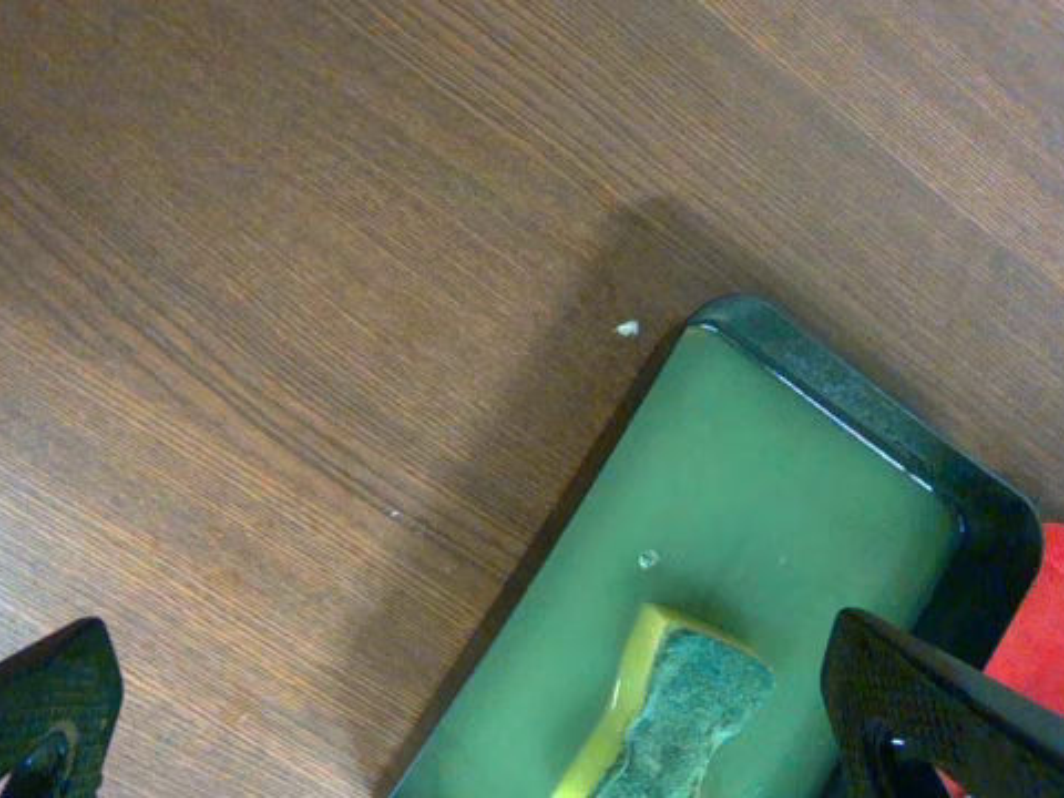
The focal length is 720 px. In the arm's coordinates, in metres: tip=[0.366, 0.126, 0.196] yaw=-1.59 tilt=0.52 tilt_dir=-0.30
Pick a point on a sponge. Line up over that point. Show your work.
Sponge: at (692, 683)
Going straight down, the gripper lands at: (395, 504)
Error right in the picture ≈ 0.119 m
Error up in the picture ≈ -0.072 m
Picture right, in the arm's axes = (cos(yaw), sin(yaw)) = (cos(-1.59), sin(-1.59)) = (-0.019, -1.000)
Picture up, in the arm's axes = (-sin(yaw), cos(yaw)) = (1.000, -0.019)
Move = error right × picture right + error up × picture up = 0.119 × (-0.019, -1.000) + (-0.072) × (1.000, -0.019) = (-0.074, -0.118) m
Goal = tip + move = (0.366, 0.126) + (-0.074, -0.118) = (0.292, 0.008) m
Distance to move = √((-0.074)² + (-0.118)²) = 0.139 m
Lined up already (within 0.02 m)? 0.139 ≥ 0.02, so no
